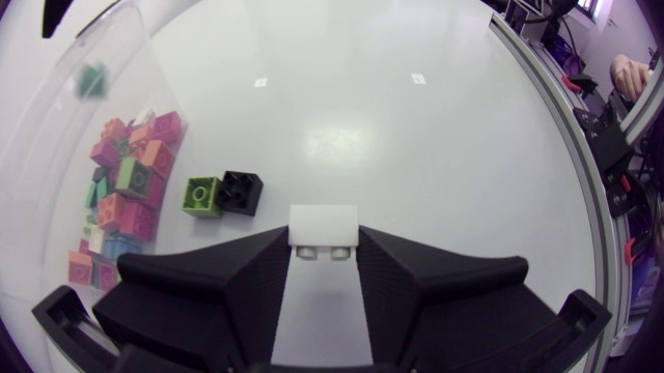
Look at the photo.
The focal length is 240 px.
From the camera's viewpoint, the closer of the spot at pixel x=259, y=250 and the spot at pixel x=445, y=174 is the spot at pixel x=259, y=250.
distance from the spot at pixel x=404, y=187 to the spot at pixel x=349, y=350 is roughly 140 mm
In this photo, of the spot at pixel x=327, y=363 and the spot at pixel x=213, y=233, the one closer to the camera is the spot at pixel x=327, y=363.
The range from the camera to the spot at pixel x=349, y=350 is 132 mm.
